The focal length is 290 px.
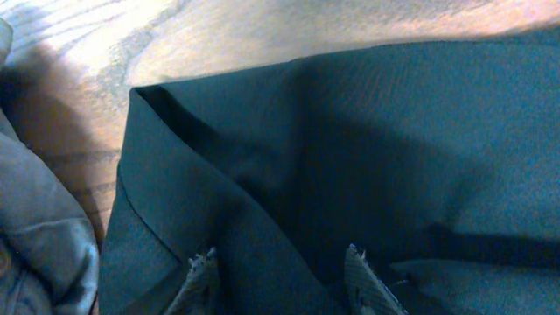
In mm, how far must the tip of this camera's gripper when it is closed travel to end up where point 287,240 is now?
9

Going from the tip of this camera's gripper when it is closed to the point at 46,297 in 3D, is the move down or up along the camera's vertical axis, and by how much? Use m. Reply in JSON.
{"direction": "down", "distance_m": 0.021}

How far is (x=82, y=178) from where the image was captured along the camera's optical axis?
5.36 inches

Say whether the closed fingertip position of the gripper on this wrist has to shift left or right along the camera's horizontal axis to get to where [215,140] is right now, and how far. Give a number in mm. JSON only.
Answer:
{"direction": "left", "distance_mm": 27}

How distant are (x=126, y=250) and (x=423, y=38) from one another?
0.147 metres

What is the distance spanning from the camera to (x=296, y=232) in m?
0.108

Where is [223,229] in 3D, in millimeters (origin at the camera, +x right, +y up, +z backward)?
(-22, -27, -108)

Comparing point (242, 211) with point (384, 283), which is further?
point (242, 211)

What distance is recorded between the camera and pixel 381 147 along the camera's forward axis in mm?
105

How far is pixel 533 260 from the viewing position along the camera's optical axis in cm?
8.9

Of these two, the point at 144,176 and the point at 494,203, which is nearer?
the point at 494,203

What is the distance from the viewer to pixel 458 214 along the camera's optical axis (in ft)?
0.313

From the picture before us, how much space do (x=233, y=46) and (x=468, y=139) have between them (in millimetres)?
103

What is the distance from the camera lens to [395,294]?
0.198ft

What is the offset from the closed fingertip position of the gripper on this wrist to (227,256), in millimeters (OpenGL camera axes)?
(-20, -3, -10)

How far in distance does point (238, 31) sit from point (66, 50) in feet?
0.330

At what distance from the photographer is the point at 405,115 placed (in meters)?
0.105

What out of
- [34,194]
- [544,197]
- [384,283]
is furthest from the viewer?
[34,194]

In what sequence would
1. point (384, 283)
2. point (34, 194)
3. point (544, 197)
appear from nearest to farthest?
point (384, 283) → point (544, 197) → point (34, 194)

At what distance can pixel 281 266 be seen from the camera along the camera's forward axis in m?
0.102

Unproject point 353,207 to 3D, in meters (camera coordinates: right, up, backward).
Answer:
(0.026, -0.018, -0.104)

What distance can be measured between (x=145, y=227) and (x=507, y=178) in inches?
5.29

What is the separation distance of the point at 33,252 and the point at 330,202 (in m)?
0.114

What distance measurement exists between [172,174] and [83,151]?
0.058m

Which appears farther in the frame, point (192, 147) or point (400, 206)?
point (192, 147)

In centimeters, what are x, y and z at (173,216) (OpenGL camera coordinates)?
(-4.3, -2.3, -11.3)

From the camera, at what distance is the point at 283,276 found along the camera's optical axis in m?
0.101
